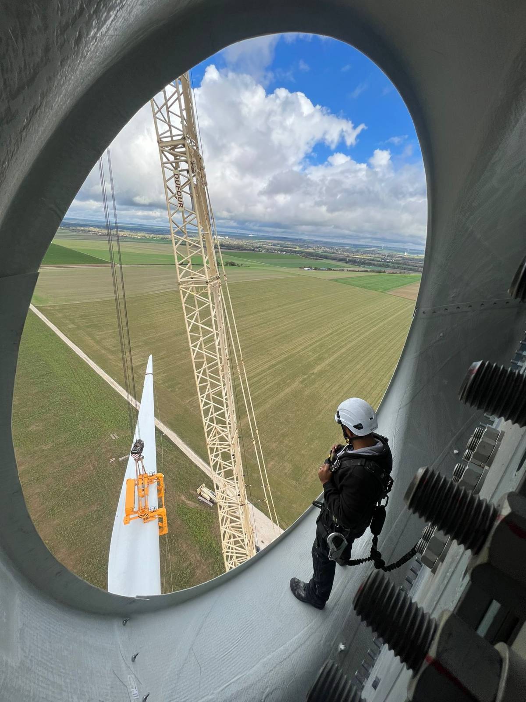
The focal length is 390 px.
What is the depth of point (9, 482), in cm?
215.6
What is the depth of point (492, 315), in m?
3.084
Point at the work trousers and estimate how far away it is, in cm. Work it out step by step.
Location: (323, 565)
Opposite edges: (318, 517), (318, 603)
Size in pixels = 603 - 517 = 86 px
Physical size ≈ 68.4 cm
Depth = focal length × physical size / size in pixels = 390 × 68.4 / 86 = 310.2 cm
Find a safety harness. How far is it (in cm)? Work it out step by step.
Location: (375, 523)
Opposite edges: (346, 447), (377, 568)
Size in pixels = √((377 - 346)² + (568 - 447)²) = 125 px
Physical size ≈ 92.6 cm
Depth = focal length × physical size / size in pixels = 390 × 92.6 / 125 = 288.9 cm
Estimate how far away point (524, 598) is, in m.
1.658
